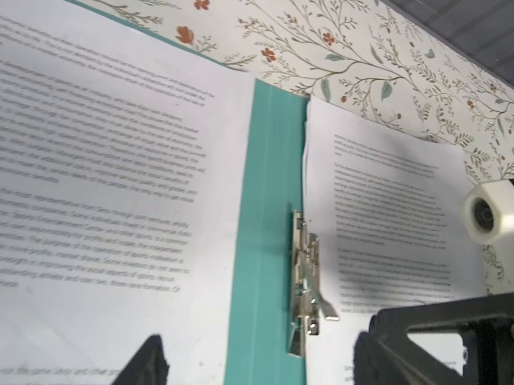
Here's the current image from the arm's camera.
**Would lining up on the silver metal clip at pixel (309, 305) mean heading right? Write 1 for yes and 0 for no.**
1

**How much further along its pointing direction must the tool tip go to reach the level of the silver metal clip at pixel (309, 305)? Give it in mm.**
118

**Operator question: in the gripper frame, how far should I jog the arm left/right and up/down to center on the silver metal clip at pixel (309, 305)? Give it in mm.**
right: 40 / down: 115

